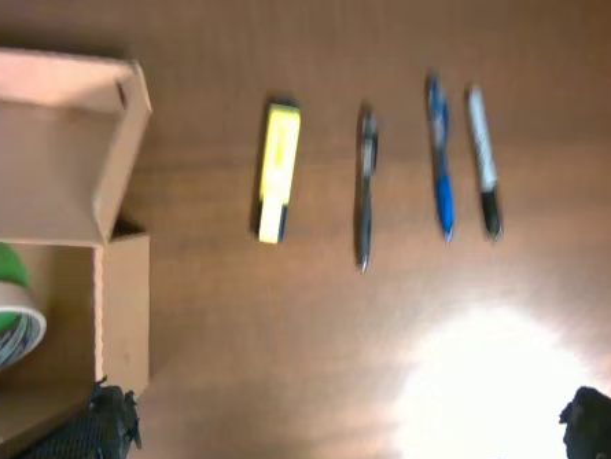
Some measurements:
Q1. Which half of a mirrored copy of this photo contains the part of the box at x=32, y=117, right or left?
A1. right

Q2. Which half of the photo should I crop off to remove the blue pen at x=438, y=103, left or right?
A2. right

